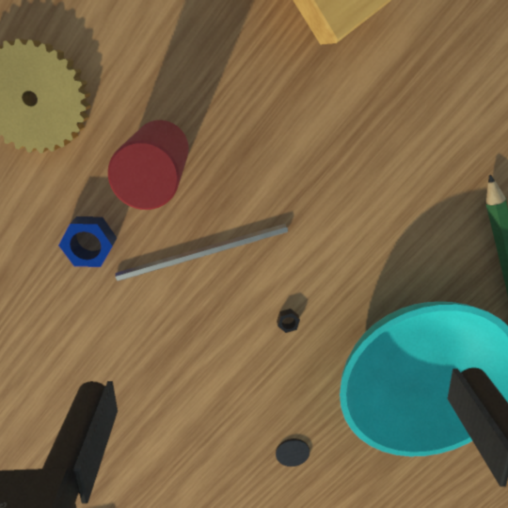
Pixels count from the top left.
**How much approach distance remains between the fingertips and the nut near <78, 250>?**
Approximately 0.086 m.

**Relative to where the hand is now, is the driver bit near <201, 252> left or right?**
Left.

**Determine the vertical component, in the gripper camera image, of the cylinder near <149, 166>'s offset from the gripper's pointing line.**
0.052 m up.

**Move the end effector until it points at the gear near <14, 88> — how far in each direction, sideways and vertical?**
0.094 m left, 0.072 m up.

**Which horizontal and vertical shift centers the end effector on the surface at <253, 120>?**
0.005 m left, 0.058 m up.

